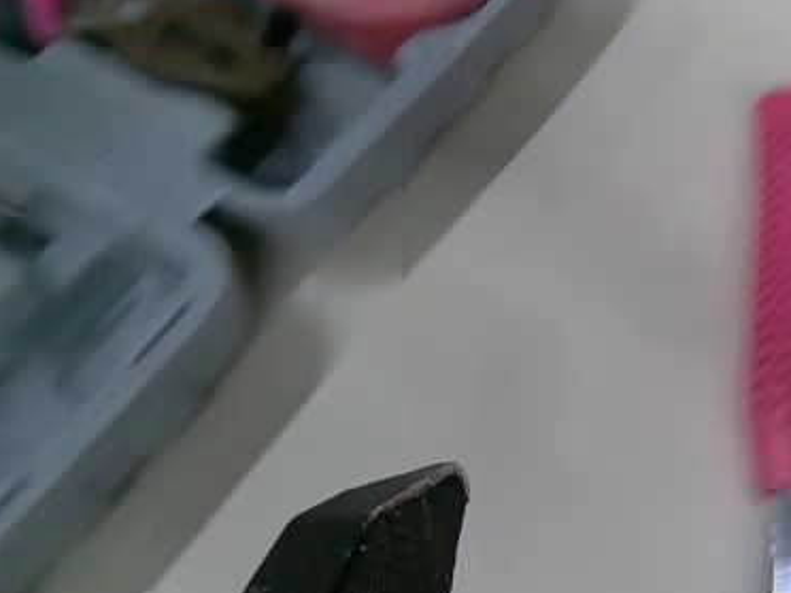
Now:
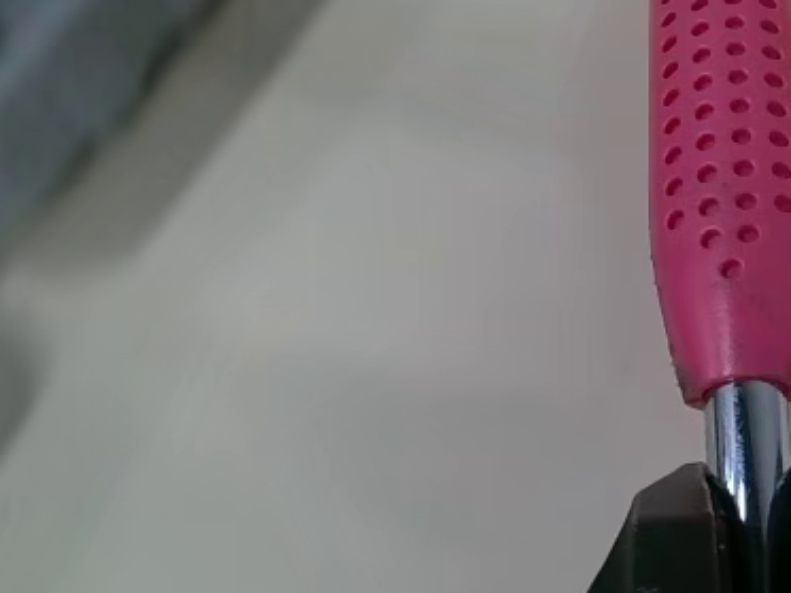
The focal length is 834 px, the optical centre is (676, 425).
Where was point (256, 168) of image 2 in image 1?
[496, 232]
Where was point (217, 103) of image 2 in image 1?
[472, 179]
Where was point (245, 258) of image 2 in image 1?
[484, 294]
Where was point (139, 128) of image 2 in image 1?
[414, 188]
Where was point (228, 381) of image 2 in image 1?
[466, 379]
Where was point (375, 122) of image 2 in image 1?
[584, 213]
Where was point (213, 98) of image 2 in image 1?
[469, 176]
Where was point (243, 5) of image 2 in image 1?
[495, 111]
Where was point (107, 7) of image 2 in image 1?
[416, 106]
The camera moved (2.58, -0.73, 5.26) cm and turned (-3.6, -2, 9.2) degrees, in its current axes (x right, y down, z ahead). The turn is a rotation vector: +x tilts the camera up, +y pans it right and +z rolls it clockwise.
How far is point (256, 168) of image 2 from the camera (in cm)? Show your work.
Match in image 1: (496, 232)
Lens distortion: small
Corrected for the turn = (496, 232) rotated by (3.6, 2, -9.2) degrees = (491, 207)
Disparity in x = 491 - 256 = 235 px
Pixels from centre = 491 - 676 = -185 px
Depth = (focal length * move right - pixels from centre * move ahead) / disparity = (834 * 2.58 - (-185) * 5.26) / 235 = (2151.72 - (-973.1)) / 235 = 3124.82 / 235 = 13.3 cm
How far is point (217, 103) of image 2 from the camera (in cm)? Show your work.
Match in image 1: (472, 179)
Lens distortion: small
Corrected for the turn = (472, 179) rotated by (3.6, 2, -9.2) degrees = (458, 158)
Disparity in x = 458 - 217 = 241 px
Pixels from centre = 458 - 676 = -218 px
Depth = (focal length * move right - pixels from centre * move ahead) / disparity = (834 * 2.58 - (-218) * 5.26) / 241 = (2151.72 - (-1146.68)) / 241 = 3298.4 / 241 = 13.7 cm
